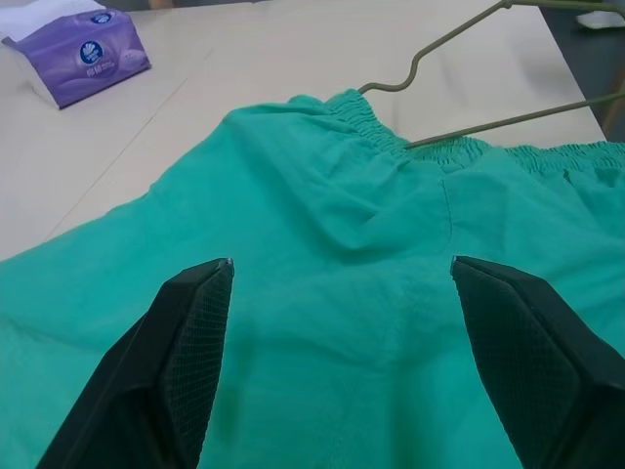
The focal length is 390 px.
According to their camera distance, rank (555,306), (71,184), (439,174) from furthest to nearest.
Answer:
1. (71,184)
2. (439,174)
3. (555,306)

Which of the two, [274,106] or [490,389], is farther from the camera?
[274,106]

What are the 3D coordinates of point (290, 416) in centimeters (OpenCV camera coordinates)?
(-0.8, 6.6, 14.0)

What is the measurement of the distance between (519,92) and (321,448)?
0.327 m

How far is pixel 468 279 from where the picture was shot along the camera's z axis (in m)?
0.095

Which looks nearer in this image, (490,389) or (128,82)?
(490,389)

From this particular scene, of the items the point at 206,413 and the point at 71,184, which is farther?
the point at 71,184

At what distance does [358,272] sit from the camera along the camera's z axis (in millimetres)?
183

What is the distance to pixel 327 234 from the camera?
21.2cm

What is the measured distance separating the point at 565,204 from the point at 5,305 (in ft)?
0.944

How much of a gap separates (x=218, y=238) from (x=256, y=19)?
1.454 ft

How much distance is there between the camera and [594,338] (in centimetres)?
6.3

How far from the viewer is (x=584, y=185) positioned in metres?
0.201

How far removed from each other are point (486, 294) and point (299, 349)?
8.8cm

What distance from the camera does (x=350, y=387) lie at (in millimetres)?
145

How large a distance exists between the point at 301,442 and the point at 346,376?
28 mm

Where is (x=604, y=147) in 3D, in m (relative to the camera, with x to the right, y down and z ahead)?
(0.185, -0.057, 0.242)

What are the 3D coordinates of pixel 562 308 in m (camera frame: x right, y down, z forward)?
(0.045, 0.013, 0.069)

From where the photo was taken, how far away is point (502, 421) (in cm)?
7.8

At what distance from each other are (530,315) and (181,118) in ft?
1.189

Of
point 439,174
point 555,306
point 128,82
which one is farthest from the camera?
point 128,82

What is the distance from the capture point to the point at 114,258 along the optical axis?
0.706ft

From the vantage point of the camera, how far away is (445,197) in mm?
204
